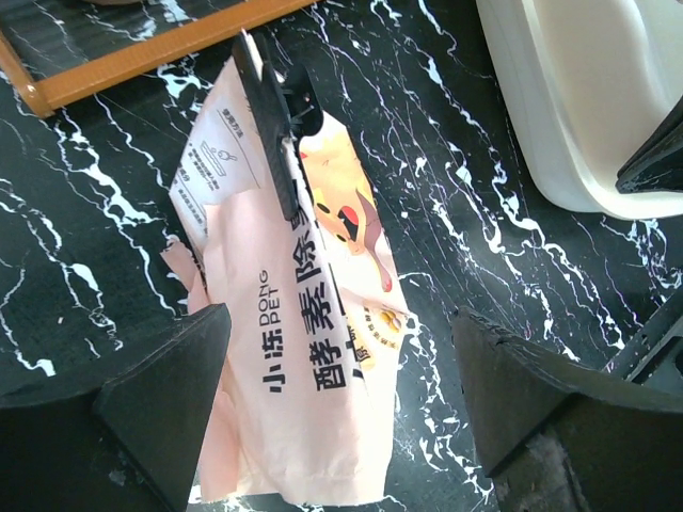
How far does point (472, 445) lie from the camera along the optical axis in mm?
387

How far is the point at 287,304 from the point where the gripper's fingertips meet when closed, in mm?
78

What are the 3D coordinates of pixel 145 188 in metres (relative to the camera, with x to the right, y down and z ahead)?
(-0.160, -0.058, 0.336)

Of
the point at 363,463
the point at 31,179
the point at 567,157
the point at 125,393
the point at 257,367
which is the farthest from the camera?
the point at 567,157

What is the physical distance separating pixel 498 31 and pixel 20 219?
464 millimetres

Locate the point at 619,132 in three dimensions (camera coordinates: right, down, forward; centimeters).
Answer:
(23.4, -10.8, 34.8)

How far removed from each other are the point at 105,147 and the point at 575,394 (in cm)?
36.6

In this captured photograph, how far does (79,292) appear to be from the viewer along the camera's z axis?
31.4 centimetres

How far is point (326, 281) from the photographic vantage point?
0.638ft

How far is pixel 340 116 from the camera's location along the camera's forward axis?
1.281 feet

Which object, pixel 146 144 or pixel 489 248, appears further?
pixel 489 248

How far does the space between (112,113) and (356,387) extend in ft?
0.991

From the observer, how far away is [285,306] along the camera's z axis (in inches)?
8.80

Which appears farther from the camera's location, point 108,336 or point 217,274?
point 108,336

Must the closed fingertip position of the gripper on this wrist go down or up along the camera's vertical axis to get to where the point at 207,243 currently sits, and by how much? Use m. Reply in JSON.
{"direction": "up", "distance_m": 0.030}

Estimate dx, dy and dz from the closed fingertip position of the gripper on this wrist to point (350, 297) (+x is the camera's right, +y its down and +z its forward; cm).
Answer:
(0.6, 0.2, 8.9)

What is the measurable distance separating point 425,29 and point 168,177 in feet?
0.980

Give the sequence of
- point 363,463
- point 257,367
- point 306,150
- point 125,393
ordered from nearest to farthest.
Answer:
point 125,393
point 363,463
point 257,367
point 306,150

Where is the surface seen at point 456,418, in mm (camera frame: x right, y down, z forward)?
(105, 148, 386)

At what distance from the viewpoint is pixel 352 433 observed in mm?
186

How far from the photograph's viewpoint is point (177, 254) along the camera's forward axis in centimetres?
28.9

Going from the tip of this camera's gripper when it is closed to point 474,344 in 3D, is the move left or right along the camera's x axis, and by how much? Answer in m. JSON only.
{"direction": "right", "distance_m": 0.041}

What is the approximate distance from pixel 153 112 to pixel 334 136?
17.5 centimetres

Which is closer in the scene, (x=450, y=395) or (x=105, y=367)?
(x=105, y=367)

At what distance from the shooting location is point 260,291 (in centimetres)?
23.6

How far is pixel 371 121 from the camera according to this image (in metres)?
0.399
